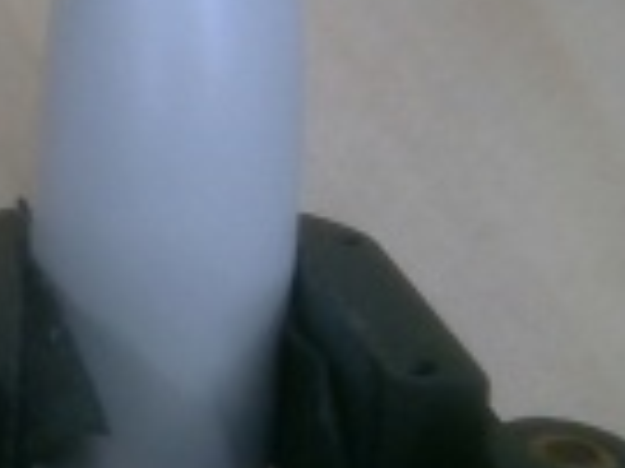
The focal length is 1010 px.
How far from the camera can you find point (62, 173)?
0.083m

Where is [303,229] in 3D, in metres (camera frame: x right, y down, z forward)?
(-0.001, 0.000, 0.101)

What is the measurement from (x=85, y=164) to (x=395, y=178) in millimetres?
80

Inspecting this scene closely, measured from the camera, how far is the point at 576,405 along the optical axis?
0.167m

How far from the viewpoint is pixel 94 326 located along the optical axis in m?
0.085

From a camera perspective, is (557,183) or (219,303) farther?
(557,183)

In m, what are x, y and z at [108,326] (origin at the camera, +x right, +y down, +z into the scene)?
(-0.017, 0.008, 0.085)

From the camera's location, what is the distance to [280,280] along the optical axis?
91 mm

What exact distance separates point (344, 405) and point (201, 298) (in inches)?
0.56

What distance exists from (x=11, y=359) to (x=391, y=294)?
0.110 ft

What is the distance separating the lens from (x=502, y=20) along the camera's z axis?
0.519ft

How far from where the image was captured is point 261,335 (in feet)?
0.295

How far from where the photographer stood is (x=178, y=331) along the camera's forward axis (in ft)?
0.280

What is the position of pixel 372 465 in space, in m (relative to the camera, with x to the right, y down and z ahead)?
(0.004, 0.017, 0.078)

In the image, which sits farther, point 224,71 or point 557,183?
point 557,183

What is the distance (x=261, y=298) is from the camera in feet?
0.290

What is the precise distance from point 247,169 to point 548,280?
0.295 feet

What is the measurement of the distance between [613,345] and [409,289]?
0.085 meters

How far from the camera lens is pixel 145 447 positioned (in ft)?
0.289

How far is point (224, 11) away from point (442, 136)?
0.082 metres
